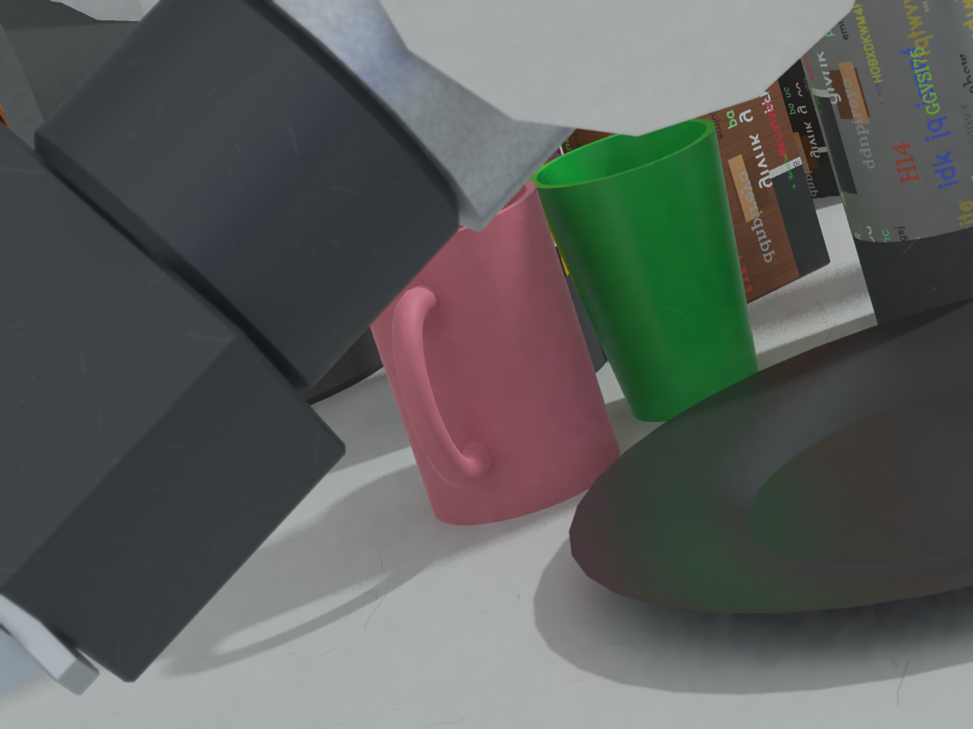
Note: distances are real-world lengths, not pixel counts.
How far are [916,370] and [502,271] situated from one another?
0.14m

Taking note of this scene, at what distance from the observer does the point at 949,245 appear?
95.2 centimetres

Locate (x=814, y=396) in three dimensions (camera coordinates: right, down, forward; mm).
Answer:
(109, 11, 924)

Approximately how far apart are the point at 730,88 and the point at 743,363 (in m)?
0.49

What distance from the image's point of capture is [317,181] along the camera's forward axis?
0.50 metres

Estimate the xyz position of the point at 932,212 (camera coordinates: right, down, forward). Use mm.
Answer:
(152, -52, 949)

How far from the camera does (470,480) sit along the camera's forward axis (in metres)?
0.91

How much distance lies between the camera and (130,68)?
507mm

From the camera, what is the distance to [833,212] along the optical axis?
3.891 feet

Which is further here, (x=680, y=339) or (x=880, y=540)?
(x=680, y=339)

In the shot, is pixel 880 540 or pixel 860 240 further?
pixel 860 240

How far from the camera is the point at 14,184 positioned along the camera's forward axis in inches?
20.01

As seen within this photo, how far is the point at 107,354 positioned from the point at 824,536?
0.37 meters

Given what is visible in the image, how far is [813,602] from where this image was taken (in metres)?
0.74

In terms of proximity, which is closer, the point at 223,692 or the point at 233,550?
the point at 233,550

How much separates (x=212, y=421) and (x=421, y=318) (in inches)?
15.93

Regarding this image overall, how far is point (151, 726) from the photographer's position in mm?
856
